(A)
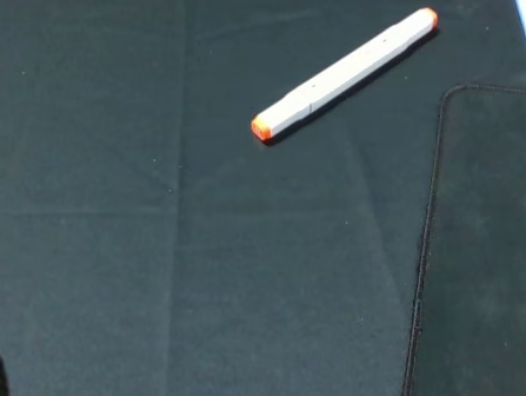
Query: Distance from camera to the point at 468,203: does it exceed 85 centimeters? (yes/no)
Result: no
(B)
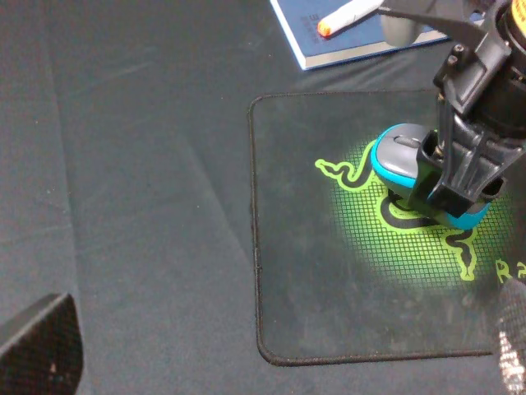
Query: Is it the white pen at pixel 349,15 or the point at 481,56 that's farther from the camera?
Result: Looks like the white pen at pixel 349,15.
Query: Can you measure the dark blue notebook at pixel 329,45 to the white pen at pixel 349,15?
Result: roughly 3.9 centimeters
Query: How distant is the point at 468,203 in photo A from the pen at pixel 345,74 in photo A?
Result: roughly 11.3 centimeters
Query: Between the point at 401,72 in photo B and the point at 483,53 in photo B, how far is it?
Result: About 22.3 centimeters.
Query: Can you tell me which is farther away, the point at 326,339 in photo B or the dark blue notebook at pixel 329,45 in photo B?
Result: The dark blue notebook at pixel 329,45 in photo B lies farther out.
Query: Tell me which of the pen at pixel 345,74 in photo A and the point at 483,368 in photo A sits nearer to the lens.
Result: It looks like the point at 483,368 in photo A is nearer.
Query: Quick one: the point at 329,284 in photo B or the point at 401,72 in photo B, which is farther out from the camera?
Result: The point at 401,72 in photo B.
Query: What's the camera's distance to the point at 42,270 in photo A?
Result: Somewhere near 39.1 centimeters.
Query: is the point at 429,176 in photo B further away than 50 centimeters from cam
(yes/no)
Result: no
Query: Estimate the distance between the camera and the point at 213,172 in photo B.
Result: I'd estimate 41.8 centimeters.
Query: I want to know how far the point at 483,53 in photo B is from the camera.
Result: Close to 26.5 centimeters.
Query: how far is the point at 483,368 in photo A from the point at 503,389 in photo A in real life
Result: ~1.3 centimeters
